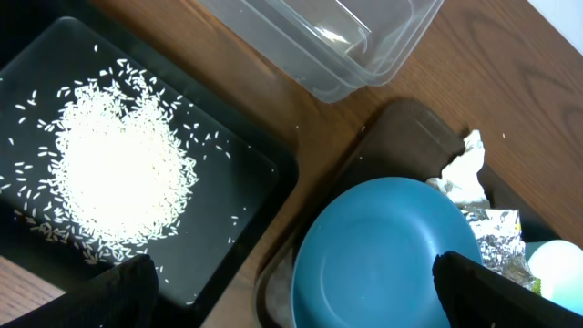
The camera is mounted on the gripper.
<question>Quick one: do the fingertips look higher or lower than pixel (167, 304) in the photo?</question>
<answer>The fingertips are higher in the photo.</answer>
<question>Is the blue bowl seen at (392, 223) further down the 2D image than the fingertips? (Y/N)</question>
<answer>N.</answer>
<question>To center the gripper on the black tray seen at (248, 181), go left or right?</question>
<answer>Easy: left.</answer>
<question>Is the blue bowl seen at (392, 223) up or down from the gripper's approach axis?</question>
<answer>To aim directly at the blue bowl seen at (392, 223), the end effector must shift, in its own frame, down.</answer>
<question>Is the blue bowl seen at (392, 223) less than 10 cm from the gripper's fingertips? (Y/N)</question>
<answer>N.</answer>
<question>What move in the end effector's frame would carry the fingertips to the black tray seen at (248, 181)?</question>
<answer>You'd move 4.4 cm to the left, 7.1 cm down and 18.3 cm forward.</answer>
